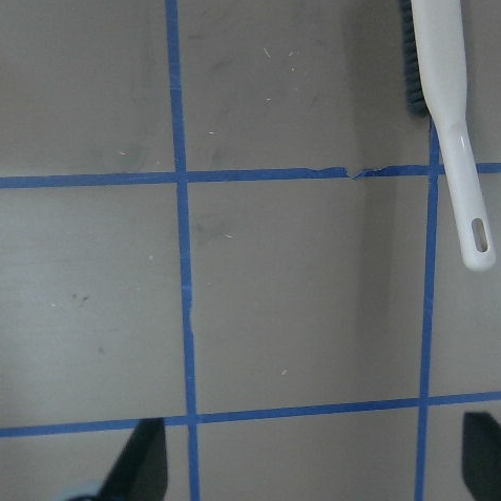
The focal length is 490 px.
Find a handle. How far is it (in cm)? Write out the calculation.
Pixel: (476, 243)
Edges: (453, 124), (481, 270)
Size in the image = sqrt((481 - 453)^2 + (270 - 124)^2) = 149 px
Physical size: about 12.0 cm
Distance = focal length * physical size / size in the image = 490 * 12.0 / 149 = 39.5 cm
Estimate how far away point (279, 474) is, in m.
0.506
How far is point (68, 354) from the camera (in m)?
0.460
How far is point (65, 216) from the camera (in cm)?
43.7
